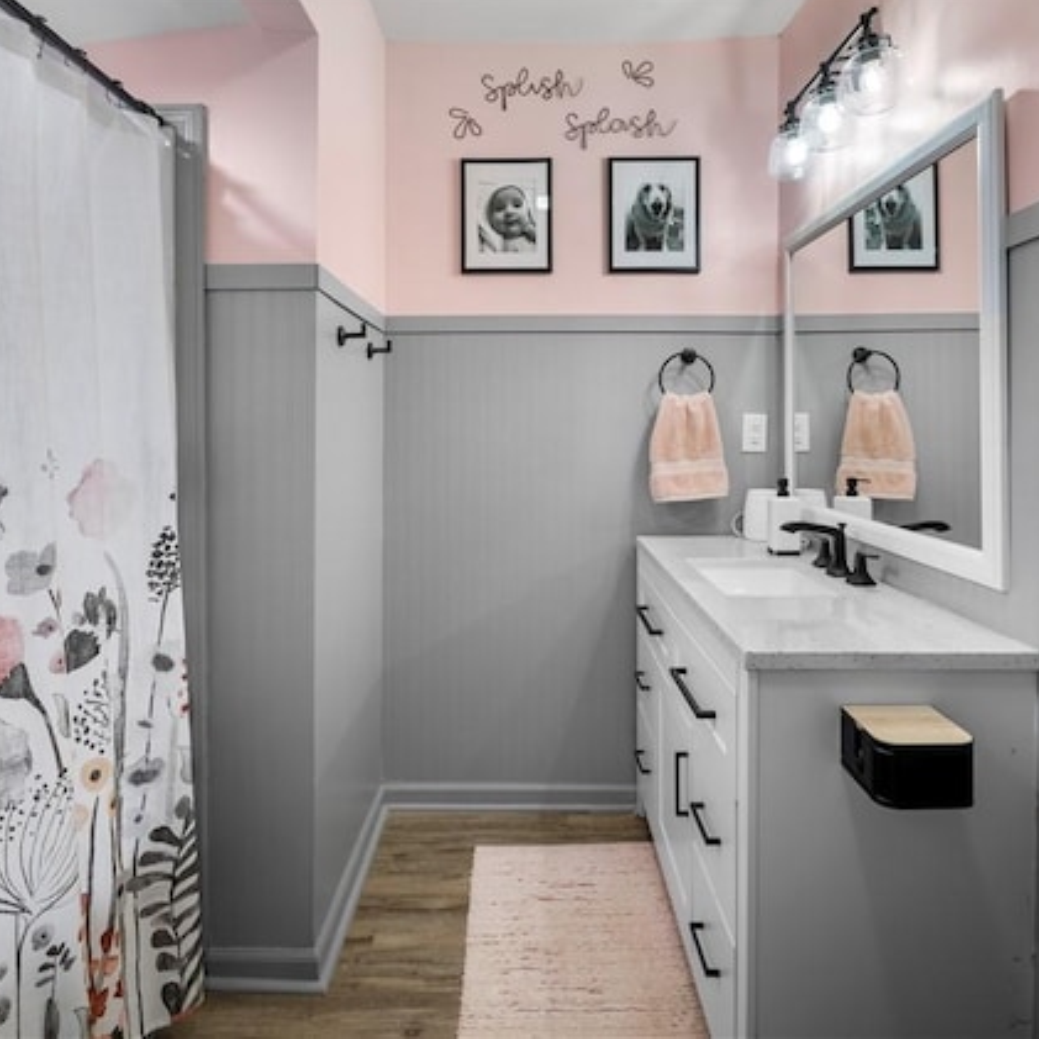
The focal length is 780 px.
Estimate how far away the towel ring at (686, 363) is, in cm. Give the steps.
Opposite edges: (656, 375), (715, 375)
Actual span: about 19.9 cm
Span in the image = 715 - 656 = 59 px
Distance = focal length * actual span / span in the image = 780 * 19.9 / 59 = 263.1 cm
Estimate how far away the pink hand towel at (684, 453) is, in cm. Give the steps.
Opposite edges: (688, 394), (688, 501)
Actual span: about 35.1 cm
Span in the image = 501 - 394 = 107 px
Distance = focal length * actual span / span in the image = 780 * 35.1 / 107 = 255.9 cm
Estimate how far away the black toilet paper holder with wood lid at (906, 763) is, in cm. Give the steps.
Opposite edges: (839, 757), (974, 757)
Actual span: about 19.4 cm
Span in the image = 974 - 839 = 135 px
Distance = focal length * actual span / span in the image = 780 * 19.4 / 135 = 112.1 cm
